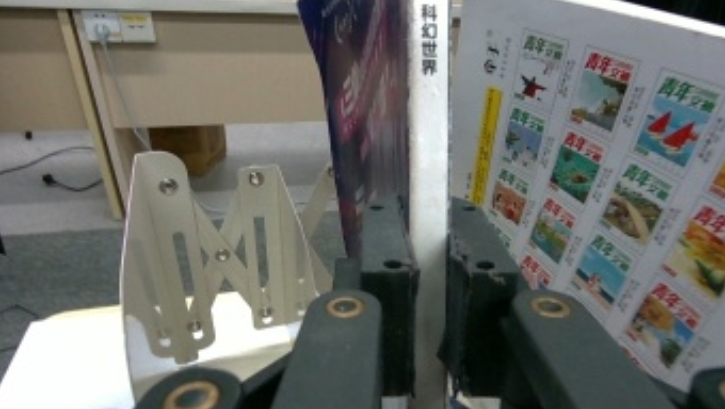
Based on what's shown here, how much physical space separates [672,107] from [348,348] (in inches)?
6.49

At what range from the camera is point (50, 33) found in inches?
49.26

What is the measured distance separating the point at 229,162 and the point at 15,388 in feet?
5.606

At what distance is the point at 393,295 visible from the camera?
0.078 metres

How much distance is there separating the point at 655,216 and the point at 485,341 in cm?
13.7

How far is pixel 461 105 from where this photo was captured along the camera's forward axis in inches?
10.33

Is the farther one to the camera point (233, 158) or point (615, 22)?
point (233, 158)

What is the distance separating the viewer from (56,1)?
1.203 metres

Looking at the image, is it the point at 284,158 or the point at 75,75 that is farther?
the point at 284,158

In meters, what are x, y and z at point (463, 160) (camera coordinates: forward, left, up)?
(0.278, -0.062, 0.027)

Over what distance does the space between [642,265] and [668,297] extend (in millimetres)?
16

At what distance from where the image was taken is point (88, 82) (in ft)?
4.382

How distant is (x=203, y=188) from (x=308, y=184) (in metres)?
0.397

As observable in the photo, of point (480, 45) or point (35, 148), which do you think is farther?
point (35, 148)

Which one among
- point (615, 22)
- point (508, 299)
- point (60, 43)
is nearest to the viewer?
point (508, 299)

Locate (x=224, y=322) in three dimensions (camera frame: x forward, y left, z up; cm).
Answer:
(36.9, 10.8, -9.3)

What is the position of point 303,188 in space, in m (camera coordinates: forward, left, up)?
(1.832, 0.229, 0.063)

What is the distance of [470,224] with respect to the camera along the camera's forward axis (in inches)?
3.69

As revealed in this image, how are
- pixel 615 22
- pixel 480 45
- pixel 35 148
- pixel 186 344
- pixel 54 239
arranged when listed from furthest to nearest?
pixel 35 148 > pixel 54 239 > pixel 186 344 > pixel 480 45 > pixel 615 22

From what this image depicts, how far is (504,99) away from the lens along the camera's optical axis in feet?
0.774

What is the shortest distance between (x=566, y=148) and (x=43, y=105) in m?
1.549

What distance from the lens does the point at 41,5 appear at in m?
1.197

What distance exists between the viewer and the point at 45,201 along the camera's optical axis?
1657 millimetres
